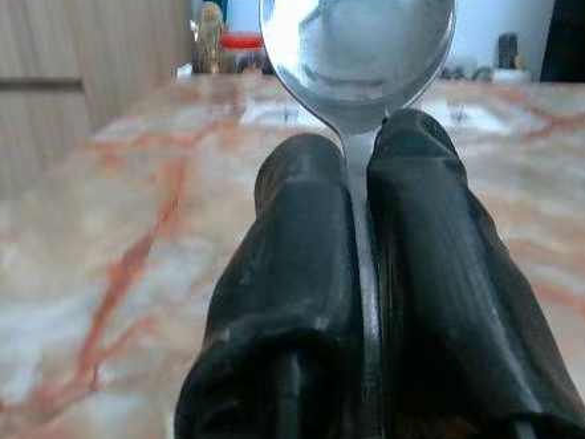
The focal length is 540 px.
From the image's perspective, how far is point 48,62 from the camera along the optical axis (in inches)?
33.77

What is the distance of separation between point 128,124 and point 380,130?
0.56 meters

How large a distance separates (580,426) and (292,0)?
0.309 feet

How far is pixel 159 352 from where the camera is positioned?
26.9cm

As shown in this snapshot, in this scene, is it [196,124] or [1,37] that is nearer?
[196,124]

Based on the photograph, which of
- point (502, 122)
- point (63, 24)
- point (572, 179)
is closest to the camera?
point (572, 179)

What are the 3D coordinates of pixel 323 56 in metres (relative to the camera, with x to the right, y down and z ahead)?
(0.007, -0.034, 0.113)

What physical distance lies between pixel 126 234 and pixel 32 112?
62.9 centimetres

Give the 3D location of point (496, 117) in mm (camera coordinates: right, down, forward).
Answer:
(243, -122, 619)

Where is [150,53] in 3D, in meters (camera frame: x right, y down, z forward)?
(-0.269, -0.317, 1.050)

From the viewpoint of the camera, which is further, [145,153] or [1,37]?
[1,37]

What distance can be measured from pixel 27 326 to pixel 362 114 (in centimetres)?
24.8

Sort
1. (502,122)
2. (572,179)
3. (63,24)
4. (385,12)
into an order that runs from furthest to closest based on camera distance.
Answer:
(63,24)
(502,122)
(572,179)
(385,12)

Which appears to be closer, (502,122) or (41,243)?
(41,243)

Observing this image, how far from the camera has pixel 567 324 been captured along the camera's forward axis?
273 millimetres

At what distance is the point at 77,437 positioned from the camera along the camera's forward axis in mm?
227

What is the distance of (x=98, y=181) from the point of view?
18.01 inches

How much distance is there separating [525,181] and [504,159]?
0.05m

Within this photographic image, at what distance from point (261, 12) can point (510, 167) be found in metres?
0.40

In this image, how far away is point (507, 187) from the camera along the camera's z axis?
425mm

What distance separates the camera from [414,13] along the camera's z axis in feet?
0.36

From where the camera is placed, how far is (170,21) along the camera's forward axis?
1.13 m

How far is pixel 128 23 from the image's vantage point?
0.98m
